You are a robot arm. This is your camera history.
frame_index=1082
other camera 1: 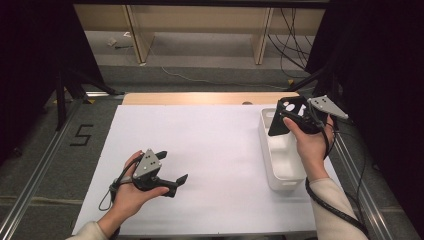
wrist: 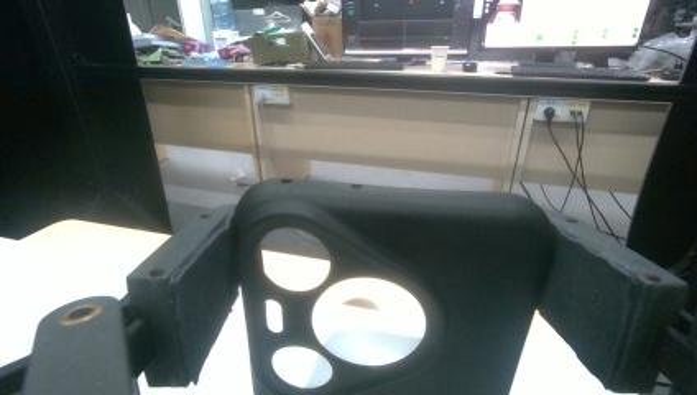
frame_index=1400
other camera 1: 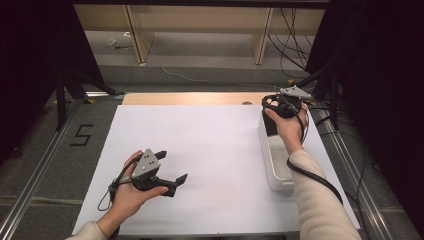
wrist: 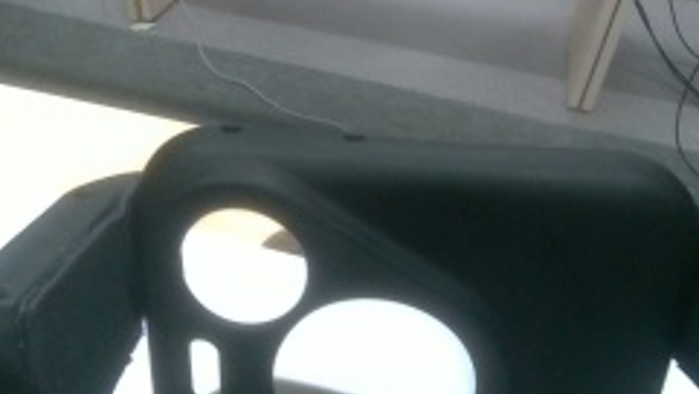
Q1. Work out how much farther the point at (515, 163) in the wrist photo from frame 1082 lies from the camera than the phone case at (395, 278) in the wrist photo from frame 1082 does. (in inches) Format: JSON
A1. {"estimate_in": 54.7}

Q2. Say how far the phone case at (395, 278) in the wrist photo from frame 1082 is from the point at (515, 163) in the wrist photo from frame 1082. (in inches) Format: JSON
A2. {"estimate_in": 61.2}

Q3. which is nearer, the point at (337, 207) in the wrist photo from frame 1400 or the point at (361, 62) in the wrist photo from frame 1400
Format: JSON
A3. {"estimate": "point at (337, 207) in the wrist photo from frame 1400"}

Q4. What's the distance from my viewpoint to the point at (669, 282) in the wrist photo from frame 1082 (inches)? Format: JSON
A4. {"estimate_in": 2.5}

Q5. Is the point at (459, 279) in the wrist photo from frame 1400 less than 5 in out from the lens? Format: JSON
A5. {"estimate": true}

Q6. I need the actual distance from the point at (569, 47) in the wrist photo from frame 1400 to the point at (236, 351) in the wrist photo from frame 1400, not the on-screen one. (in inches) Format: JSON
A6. {"estimate_in": 73.1}

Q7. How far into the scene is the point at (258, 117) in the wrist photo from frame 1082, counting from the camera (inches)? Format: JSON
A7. {"estimate_in": 66.1}

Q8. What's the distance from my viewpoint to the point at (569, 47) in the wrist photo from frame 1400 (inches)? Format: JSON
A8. {"estimate_in": 69.9}

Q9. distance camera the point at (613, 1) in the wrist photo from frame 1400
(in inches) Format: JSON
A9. {"estimate_in": 54.6}

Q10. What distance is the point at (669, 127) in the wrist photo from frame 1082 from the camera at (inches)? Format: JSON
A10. {"estimate_in": 37.1}

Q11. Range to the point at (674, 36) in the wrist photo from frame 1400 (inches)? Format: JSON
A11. {"estimate_in": 70.3}

